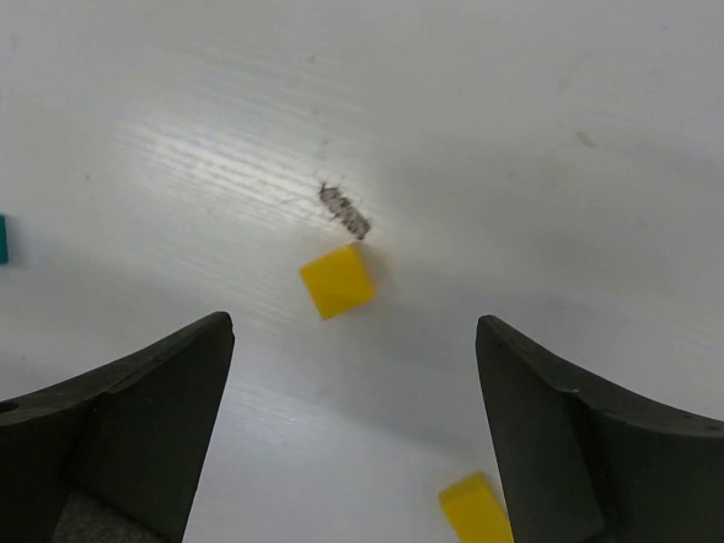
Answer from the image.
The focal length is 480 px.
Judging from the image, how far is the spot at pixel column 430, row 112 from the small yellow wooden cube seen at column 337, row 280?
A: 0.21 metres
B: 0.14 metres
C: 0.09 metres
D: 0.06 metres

C: 0.09 metres

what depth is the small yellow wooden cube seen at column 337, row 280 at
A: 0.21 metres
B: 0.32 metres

A: 0.21 metres

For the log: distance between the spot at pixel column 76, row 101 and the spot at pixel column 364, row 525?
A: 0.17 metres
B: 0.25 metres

B: 0.25 metres

